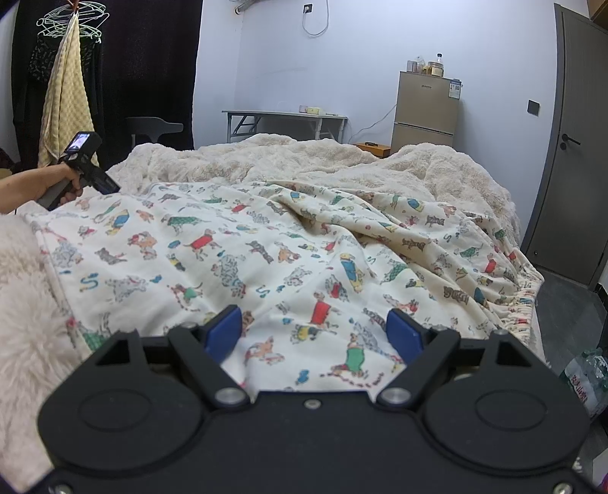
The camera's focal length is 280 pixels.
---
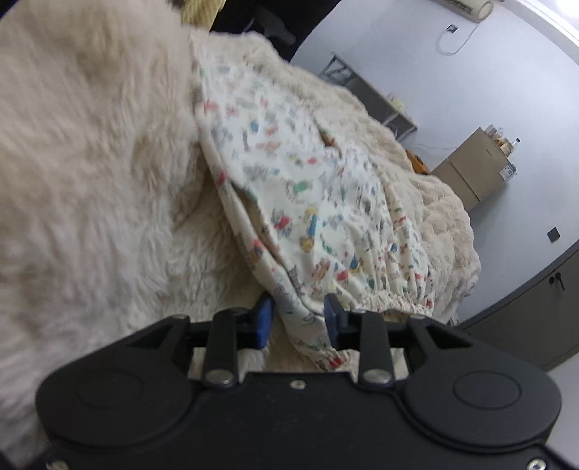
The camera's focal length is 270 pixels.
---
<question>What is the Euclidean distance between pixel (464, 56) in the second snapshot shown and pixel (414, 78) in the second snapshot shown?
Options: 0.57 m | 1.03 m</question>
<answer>0.57 m</answer>
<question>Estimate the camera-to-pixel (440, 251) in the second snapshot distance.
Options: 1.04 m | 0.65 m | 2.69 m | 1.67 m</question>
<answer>0.65 m</answer>
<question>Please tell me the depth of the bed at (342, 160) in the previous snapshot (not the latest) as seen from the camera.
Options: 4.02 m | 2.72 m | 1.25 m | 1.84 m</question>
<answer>1.25 m</answer>
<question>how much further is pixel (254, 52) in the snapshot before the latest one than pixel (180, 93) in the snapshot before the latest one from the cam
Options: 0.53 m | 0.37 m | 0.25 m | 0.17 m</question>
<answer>0.37 m</answer>
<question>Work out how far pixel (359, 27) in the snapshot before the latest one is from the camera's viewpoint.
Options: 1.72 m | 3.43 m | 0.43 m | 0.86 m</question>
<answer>1.72 m</answer>
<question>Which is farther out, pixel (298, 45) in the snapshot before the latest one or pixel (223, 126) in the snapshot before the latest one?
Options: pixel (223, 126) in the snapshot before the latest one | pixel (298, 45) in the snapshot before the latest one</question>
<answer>pixel (223, 126) in the snapshot before the latest one</answer>
